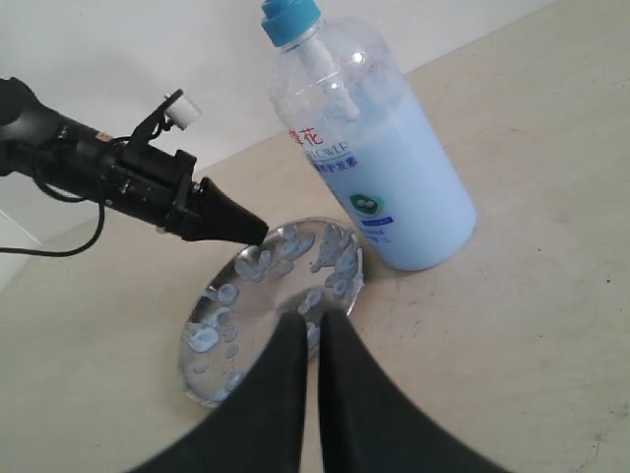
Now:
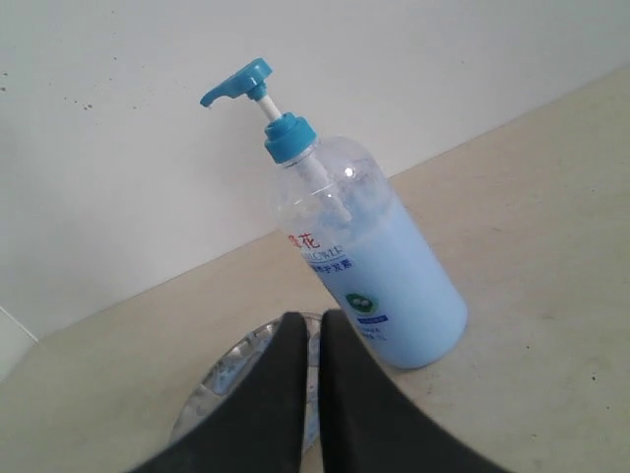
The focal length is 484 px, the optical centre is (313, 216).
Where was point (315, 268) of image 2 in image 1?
[318, 167]
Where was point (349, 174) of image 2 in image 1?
[358, 60]
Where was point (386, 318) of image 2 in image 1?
[391, 220]
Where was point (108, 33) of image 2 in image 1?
out of view
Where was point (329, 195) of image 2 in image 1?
[334, 85]
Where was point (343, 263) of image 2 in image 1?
[348, 161]
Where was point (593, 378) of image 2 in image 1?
[607, 281]
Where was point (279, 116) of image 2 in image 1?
out of view
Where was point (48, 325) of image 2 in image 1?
[51, 228]
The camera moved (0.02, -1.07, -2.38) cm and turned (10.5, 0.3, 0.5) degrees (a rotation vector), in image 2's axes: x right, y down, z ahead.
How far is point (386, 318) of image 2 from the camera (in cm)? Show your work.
In image 1: (391, 220)
Lens distortion: small
With the camera's turn undone = (391, 220) rotated by (-10.5, -0.3, -0.5) degrees = (390, 309)
Parallax in y = 309 − 318 = -9 px, too small to triangulate
Depth ≈ 36.6 cm
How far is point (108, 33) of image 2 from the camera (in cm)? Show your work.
In image 1: out of view, so can't triangulate
Depth ≈ 65.8 cm
